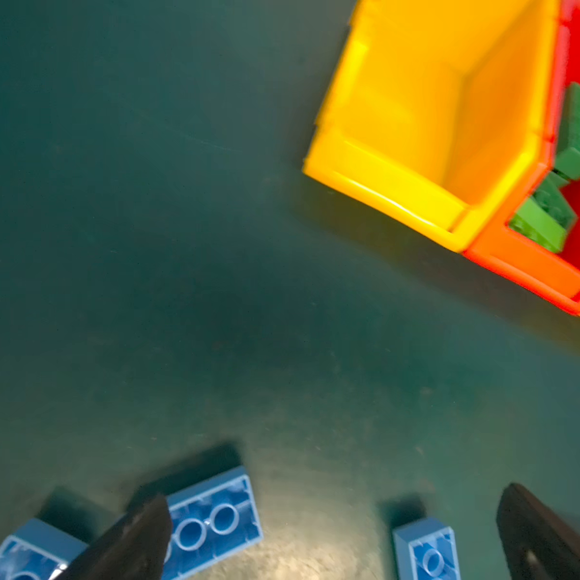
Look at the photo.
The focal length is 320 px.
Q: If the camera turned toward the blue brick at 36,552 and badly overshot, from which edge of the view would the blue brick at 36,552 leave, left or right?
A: right
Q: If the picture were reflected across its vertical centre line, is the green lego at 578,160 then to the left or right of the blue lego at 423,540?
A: left
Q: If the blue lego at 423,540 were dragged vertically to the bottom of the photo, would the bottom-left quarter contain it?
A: no
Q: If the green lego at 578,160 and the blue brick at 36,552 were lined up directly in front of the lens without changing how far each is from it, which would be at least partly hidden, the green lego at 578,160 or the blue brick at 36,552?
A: the green lego
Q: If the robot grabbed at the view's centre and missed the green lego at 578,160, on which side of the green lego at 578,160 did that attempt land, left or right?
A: left
